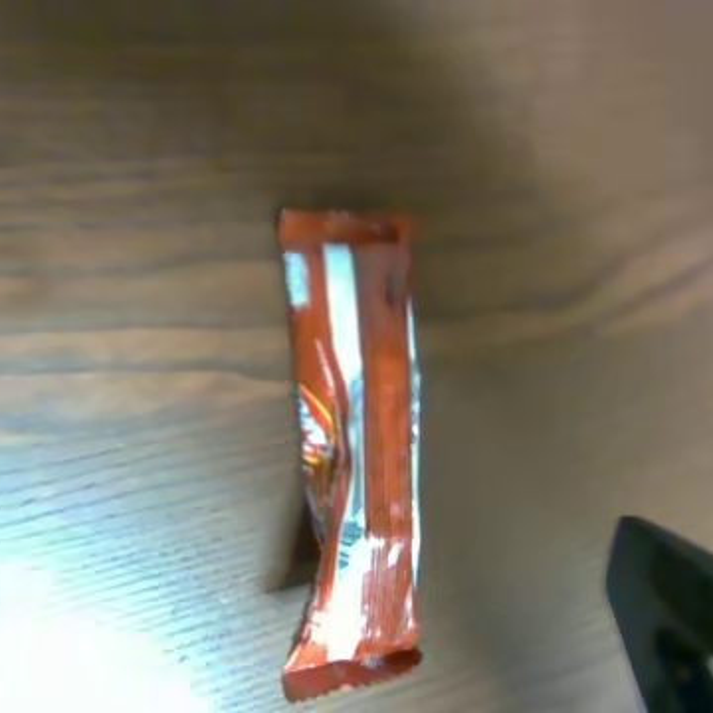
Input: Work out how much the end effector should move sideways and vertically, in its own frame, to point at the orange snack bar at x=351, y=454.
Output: 2.4 cm right; 5.2 cm down.
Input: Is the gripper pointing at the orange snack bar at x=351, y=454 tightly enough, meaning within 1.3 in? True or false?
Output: False.
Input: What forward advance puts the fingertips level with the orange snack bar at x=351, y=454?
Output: 11.5 cm.
